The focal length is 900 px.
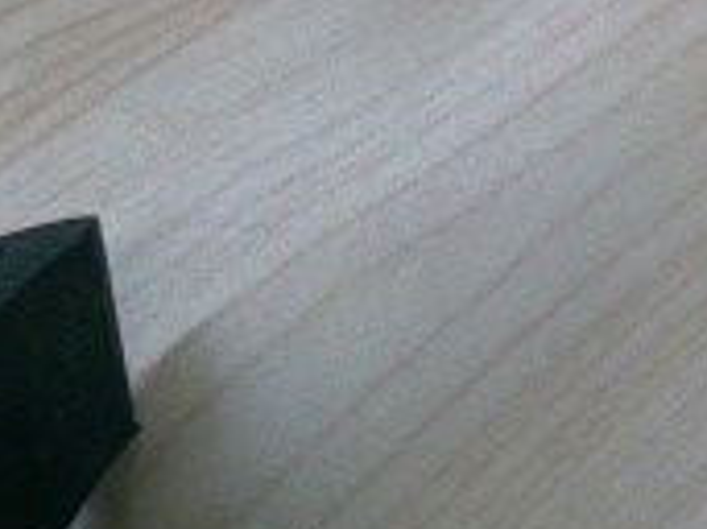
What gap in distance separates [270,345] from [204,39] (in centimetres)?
4.2

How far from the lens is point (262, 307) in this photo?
102 millimetres

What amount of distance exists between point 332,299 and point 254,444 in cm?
1.8

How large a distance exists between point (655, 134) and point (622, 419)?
3.5 centimetres

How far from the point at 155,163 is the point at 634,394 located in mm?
62

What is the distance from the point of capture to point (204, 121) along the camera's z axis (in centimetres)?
11.3

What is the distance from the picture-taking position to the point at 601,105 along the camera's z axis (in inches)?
4.19

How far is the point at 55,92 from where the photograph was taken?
11.8 cm

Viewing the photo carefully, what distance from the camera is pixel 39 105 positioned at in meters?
0.12

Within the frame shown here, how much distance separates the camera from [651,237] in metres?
0.10

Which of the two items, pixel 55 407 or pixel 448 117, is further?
pixel 448 117

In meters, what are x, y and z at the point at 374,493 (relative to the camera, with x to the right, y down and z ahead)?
(0.002, 0.024, 0.092)

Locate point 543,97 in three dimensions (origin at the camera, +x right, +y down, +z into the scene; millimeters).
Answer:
(23, -20, 108)

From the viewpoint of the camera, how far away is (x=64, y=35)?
12.1 cm

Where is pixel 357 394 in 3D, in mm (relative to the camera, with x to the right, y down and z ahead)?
(1, 14, 97)

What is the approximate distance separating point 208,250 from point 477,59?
0.04 metres

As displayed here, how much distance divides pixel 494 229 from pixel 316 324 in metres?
0.02

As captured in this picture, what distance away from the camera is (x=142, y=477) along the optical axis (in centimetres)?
9.7

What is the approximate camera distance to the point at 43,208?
0.11 metres

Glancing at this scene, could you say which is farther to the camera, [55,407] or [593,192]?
[593,192]

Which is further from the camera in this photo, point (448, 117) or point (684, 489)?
point (448, 117)
